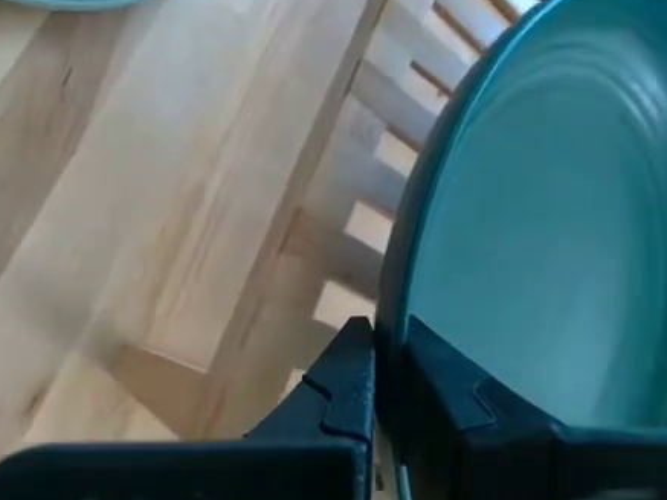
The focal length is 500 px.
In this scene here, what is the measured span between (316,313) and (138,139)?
7.64 inches

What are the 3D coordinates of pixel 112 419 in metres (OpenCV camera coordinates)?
(-0.117, 0.090, 0.261)

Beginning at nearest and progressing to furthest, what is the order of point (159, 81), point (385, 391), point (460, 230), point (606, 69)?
1. point (385, 391)
2. point (460, 230)
3. point (606, 69)
4. point (159, 81)

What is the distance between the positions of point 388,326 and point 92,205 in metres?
0.22

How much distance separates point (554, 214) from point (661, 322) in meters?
0.07

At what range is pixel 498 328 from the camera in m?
0.15

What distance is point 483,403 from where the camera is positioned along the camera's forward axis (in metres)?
0.07

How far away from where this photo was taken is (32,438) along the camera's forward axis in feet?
0.79

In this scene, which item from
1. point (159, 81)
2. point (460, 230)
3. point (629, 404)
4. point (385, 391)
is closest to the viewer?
point (385, 391)

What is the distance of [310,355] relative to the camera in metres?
0.14

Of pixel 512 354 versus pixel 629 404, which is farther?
pixel 629 404

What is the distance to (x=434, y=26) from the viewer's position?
0.574ft

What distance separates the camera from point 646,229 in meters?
0.18

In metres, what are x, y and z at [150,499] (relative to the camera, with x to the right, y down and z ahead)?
(-0.013, 0.018, 0.035)

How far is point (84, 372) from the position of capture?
0.26 metres

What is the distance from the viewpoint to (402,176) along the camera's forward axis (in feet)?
0.53

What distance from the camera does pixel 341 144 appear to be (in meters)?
0.15

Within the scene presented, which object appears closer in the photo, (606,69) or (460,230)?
(460,230)

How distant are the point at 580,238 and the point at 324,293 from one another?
0.09 m

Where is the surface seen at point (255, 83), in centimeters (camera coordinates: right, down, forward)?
(-5.1, -10.9, 32.4)

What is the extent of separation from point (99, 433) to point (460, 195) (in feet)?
0.75

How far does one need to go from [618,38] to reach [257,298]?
0.13 metres

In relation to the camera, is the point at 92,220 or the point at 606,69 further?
the point at 92,220
